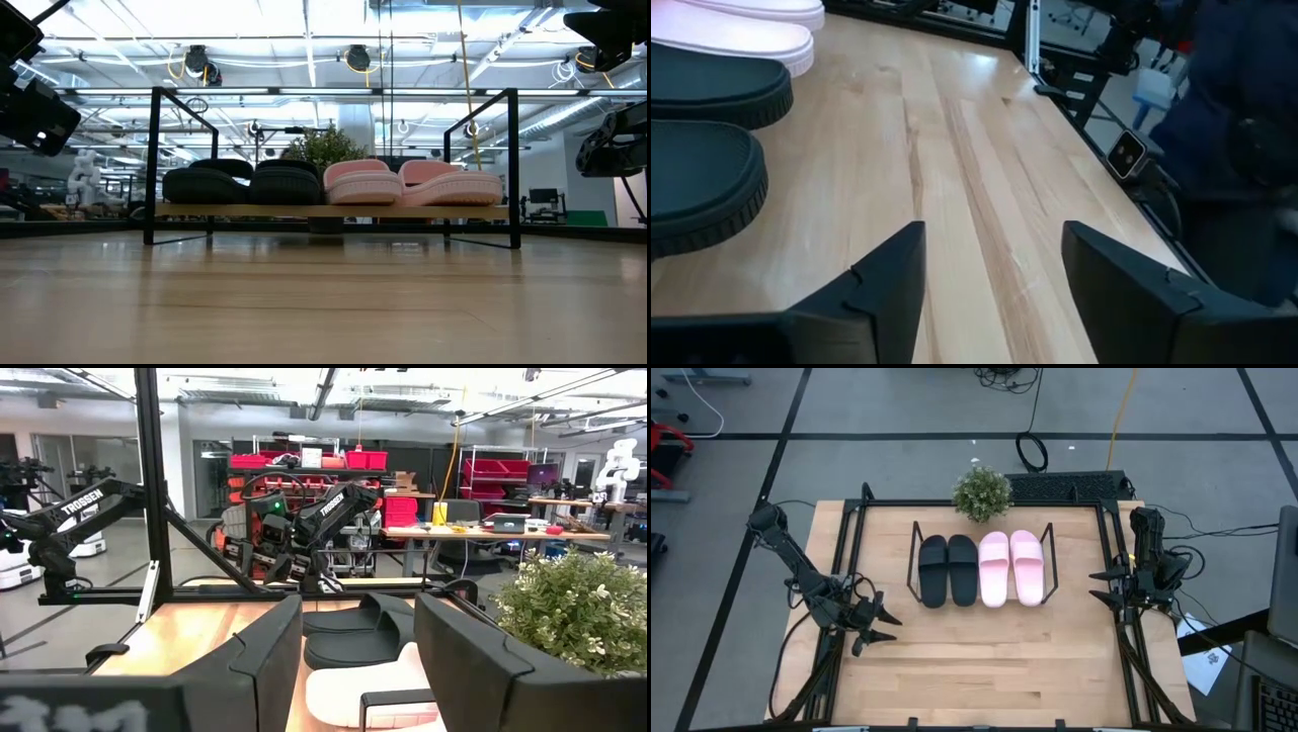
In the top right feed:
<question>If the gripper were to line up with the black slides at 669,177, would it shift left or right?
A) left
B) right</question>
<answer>A</answer>
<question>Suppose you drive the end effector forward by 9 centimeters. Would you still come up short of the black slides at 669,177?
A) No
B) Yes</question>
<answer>A</answer>
